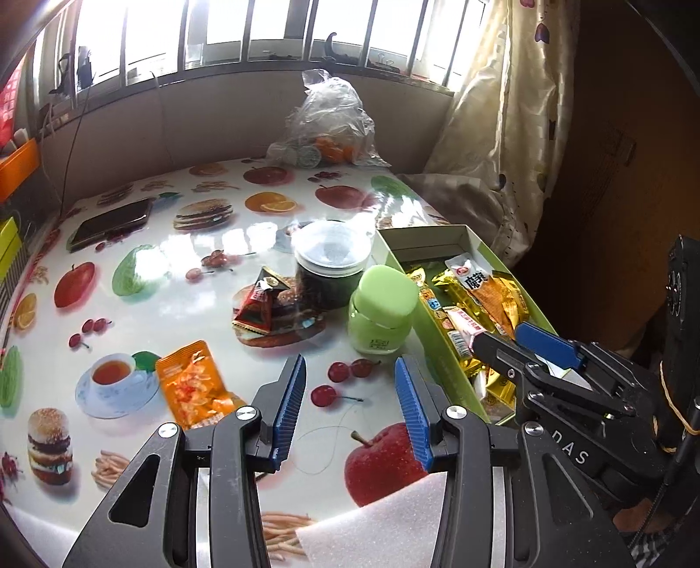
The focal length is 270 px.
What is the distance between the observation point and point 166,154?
16.97 inches

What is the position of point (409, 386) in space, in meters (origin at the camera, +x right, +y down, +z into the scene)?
(0.023, 0.035, 0.095)

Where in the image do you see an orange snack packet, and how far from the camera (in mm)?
(193, 385), 180 mm

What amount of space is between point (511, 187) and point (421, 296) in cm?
51.5

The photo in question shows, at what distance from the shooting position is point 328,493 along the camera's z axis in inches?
6.05

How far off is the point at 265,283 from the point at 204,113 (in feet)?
1.541

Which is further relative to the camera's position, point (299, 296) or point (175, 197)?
point (175, 197)

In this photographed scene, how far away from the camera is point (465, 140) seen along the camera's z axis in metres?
0.632

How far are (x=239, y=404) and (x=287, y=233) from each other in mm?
224

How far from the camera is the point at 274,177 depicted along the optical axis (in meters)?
0.448

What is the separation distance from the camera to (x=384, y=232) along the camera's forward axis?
31.0 centimetres

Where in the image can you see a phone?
(114,223)

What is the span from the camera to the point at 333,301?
0.260m

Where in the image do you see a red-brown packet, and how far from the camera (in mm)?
[258,306], 235 mm

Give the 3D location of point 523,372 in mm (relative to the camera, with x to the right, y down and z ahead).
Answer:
(90, 40, 111)

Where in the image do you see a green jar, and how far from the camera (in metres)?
(381, 315), 0.197 metres

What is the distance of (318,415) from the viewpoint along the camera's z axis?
19.4cm

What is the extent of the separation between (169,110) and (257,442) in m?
0.630

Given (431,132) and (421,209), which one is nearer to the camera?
(421,209)

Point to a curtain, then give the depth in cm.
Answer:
(503, 109), 46.2 cm

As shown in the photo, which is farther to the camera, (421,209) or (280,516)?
(421,209)

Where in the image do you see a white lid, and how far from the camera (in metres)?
(330, 258), 0.226 metres

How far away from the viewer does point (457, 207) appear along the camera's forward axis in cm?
63.1
